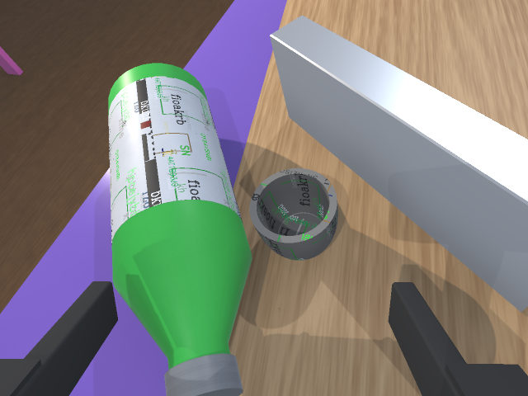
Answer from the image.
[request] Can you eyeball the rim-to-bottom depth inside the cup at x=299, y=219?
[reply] Approximately 3.2 centimetres
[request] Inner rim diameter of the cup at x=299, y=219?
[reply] Approximately 3.8 centimetres
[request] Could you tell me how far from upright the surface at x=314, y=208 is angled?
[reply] Approximately 19 degrees
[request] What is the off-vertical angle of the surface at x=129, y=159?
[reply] Approximately 74 degrees
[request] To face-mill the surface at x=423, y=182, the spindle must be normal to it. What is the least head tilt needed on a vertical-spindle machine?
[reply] Approximately 90 degrees
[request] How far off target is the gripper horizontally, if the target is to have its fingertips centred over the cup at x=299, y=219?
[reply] Approximately 5.9 centimetres
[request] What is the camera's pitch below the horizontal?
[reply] Approximately 54 degrees
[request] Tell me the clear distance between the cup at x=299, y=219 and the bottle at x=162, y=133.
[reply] Approximately 0.5 centimetres
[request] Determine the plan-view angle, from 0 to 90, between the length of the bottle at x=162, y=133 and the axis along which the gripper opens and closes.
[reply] Approximately 73 degrees
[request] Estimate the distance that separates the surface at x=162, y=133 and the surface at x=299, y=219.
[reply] Approximately 9.2 centimetres
